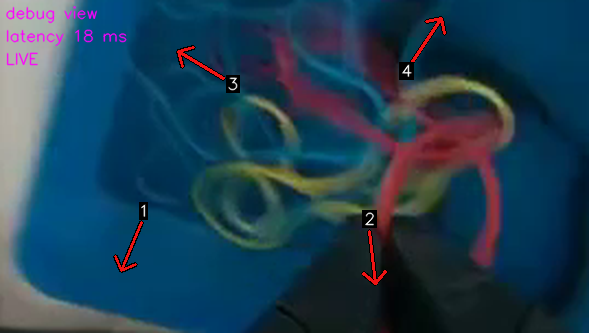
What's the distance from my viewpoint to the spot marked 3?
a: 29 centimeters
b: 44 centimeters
a
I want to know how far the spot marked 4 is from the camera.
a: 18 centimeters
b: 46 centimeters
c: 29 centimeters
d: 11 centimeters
c
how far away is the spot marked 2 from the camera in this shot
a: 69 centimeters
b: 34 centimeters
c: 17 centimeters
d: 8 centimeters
d
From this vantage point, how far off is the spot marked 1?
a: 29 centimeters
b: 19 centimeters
a
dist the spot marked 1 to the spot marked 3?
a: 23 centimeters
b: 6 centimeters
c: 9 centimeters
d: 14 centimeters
c
